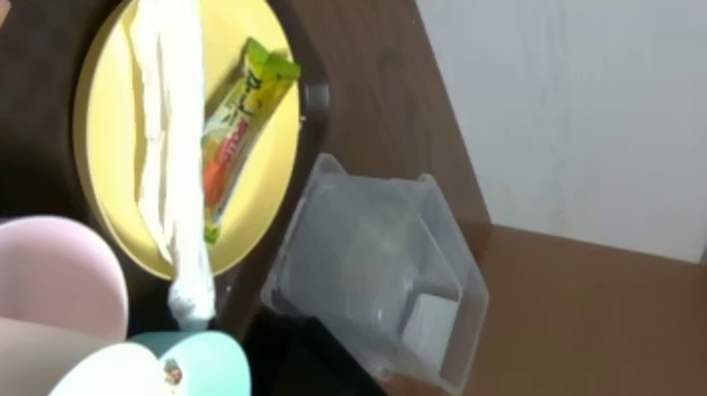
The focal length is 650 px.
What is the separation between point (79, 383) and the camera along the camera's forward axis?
0.258m

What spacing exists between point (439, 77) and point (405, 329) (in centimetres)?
30.9

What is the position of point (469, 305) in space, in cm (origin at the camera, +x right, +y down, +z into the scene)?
(14.0, 12.9, 76.6)

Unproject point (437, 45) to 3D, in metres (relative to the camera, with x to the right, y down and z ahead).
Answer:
(0.098, -0.175, 0.752)

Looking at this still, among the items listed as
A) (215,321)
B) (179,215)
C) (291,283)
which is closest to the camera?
(179,215)

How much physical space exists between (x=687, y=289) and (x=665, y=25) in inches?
21.59

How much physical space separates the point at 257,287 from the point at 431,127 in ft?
1.219

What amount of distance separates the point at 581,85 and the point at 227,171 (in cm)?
45.4

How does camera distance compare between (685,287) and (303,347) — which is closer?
(303,347)

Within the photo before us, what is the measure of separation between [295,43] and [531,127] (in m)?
0.434

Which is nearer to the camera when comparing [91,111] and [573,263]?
[91,111]

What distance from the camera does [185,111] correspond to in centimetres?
37.5

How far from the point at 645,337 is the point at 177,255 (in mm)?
826

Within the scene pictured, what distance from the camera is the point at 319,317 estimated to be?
51.9 cm

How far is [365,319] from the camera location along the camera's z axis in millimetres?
485

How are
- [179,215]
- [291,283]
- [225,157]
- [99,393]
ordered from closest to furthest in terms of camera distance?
[99,393]
[179,215]
[225,157]
[291,283]

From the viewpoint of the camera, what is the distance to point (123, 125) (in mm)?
369

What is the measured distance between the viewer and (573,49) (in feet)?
2.205

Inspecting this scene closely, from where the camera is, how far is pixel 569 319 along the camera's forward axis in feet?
3.342

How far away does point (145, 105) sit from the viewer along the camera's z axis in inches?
14.31

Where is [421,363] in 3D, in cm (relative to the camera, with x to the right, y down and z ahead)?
(6.3, 15.1, 58.5)

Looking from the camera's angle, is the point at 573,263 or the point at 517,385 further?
the point at 573,263

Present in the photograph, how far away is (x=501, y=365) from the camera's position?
3.345 ft
